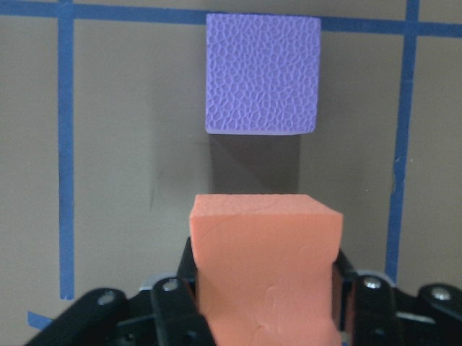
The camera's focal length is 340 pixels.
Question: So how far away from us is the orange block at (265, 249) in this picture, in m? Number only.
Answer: 0.129

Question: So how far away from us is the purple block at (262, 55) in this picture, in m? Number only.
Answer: 0.172

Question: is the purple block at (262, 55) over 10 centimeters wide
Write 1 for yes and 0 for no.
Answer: 0

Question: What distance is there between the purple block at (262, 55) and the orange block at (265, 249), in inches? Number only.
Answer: 3.9

